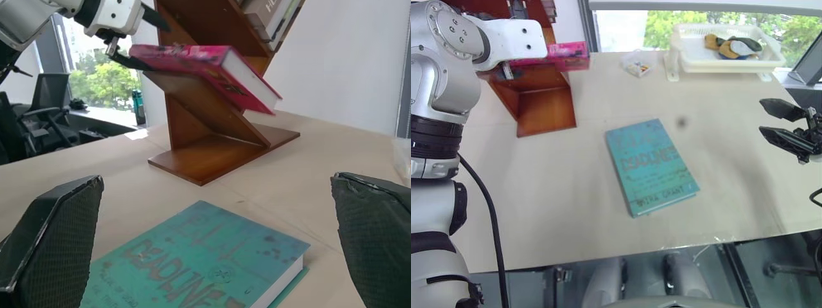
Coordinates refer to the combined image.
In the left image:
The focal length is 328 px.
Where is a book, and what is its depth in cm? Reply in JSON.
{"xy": [204, 75], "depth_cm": 48.0}
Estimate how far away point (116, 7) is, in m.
0.402
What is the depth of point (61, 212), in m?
0.072
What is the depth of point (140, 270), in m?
0.318
